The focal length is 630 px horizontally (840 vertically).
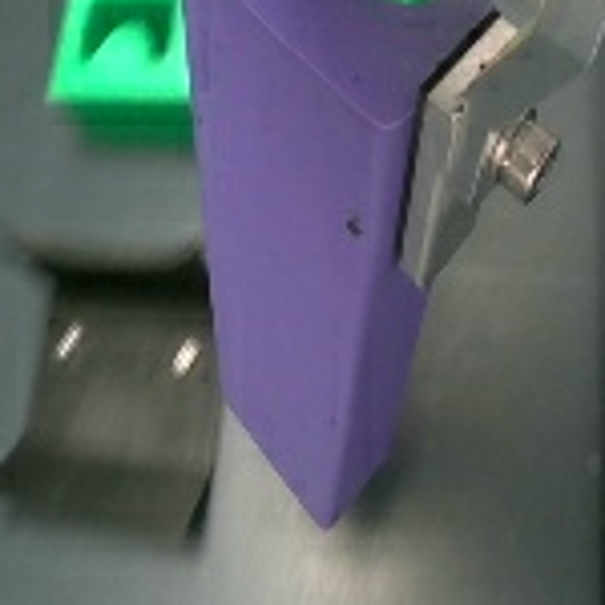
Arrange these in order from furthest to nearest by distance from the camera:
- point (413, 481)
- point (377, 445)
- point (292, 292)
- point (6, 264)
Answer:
point (6, 264) > point (413, 481) > point (377, 445) > point (292, 292)

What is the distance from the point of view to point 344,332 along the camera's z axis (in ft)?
0.53

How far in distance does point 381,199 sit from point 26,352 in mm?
332

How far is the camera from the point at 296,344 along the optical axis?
0.604 feet

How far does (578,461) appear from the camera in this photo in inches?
12.98

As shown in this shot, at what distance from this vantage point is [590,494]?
0.33m

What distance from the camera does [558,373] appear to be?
34.2cm

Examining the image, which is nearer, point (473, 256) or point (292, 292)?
point (292, 292)

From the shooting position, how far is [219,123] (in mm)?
154

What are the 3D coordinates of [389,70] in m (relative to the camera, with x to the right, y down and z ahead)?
(0.016, -0.033, 0.116)

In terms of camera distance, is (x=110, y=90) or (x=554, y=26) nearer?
(x=554, y=26)

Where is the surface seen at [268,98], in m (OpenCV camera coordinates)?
(-0.007, -0.033, 0.132)

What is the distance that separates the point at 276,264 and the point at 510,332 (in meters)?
0.22

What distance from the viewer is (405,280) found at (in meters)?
0.16

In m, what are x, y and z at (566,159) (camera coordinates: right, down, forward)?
(0.156, -0.064, 0.369)

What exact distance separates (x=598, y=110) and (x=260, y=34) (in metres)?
0.31

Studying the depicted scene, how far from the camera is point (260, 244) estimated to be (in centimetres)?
17.1

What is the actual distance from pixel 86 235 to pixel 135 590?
16.9 cm

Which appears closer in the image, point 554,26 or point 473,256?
point 554,26

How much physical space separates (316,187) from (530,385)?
0.24 m

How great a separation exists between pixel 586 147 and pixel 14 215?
36.8 cm

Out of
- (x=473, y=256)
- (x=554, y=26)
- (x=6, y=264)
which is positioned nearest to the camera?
(x=554, y=26)

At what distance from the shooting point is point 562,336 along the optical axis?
1.134 ft
